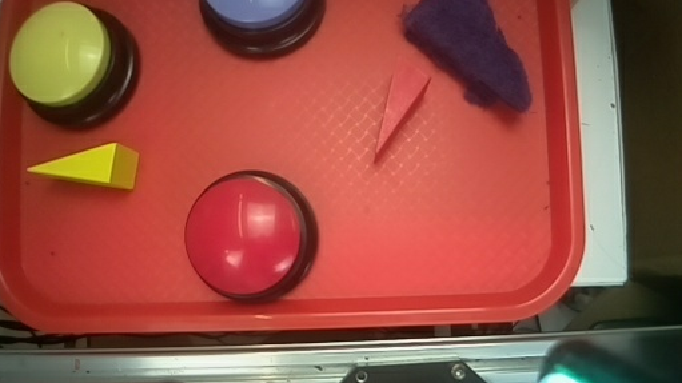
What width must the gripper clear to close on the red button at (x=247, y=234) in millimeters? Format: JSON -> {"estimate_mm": 78}
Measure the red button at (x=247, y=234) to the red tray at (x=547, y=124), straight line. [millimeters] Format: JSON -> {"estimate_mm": 213}
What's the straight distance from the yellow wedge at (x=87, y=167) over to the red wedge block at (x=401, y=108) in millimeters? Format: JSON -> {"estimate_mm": 200}
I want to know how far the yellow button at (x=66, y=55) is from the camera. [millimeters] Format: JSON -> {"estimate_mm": 262}
